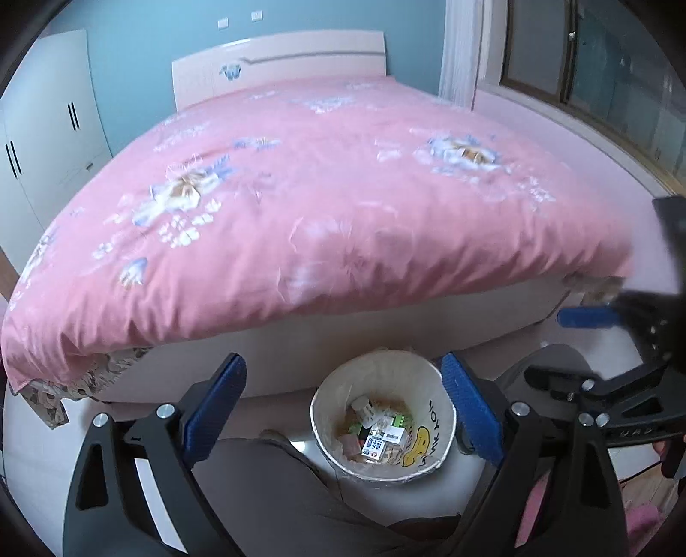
<question>Out of the big bed at (299,205) and the floor at (266,415), which is closer in?</question>
<answer>The big bed.</answer>
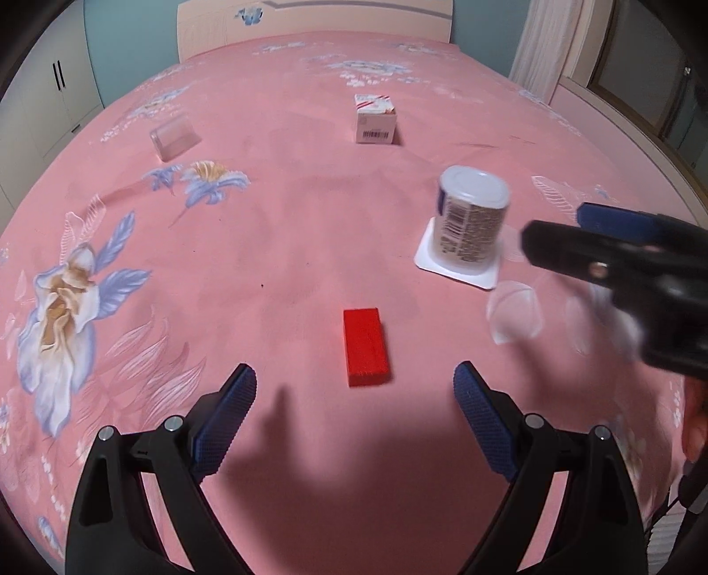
<question>Out of the bed at (288,230) and the red block at (367,347), which is closer in?</question>
<answer>The red block.</answer>
